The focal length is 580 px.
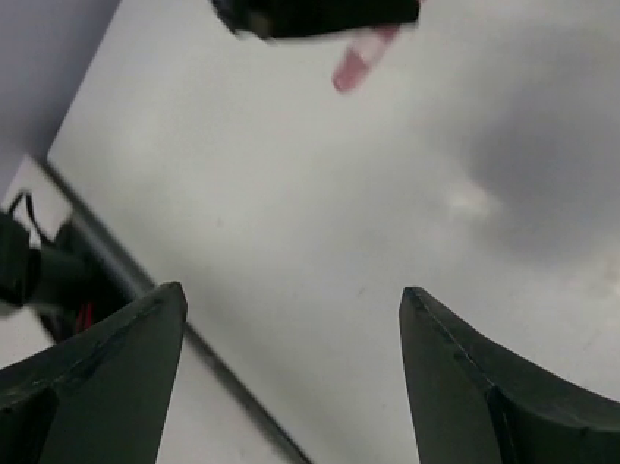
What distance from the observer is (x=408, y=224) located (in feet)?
1.199

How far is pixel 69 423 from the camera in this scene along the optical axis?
0.082 meters

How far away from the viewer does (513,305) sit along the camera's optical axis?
30.9 cm

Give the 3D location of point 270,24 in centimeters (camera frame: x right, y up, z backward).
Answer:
(-1.7, 9.0, -24.7)

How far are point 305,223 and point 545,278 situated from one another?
0.180 meters

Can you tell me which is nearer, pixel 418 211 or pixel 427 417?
pixel 427 417

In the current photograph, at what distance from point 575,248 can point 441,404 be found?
22.5cm

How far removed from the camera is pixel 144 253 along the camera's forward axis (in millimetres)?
555

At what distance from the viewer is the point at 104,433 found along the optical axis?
0.096m

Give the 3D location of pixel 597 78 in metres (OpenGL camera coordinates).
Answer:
(0.156, 0.084, -0.308)

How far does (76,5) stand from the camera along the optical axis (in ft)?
2.474

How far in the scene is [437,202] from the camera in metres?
0.355

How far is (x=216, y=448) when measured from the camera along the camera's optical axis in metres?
0.423

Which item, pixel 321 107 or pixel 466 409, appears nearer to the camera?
pixel 466 409

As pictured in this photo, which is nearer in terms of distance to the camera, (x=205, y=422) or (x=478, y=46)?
(x=478, y=46)

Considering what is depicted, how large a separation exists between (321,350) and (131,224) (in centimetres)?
28.5

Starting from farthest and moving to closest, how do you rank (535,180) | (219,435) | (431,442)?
1. (219,435)
2. (535,180)
3. (431,442)

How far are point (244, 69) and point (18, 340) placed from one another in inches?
16.67

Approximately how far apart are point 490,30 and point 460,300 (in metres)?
0.173

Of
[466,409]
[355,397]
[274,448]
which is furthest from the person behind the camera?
[274,448]

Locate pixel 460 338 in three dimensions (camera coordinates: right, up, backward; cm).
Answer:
(2.8, -2.0, -10.5)

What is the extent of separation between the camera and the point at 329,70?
1.472 feet
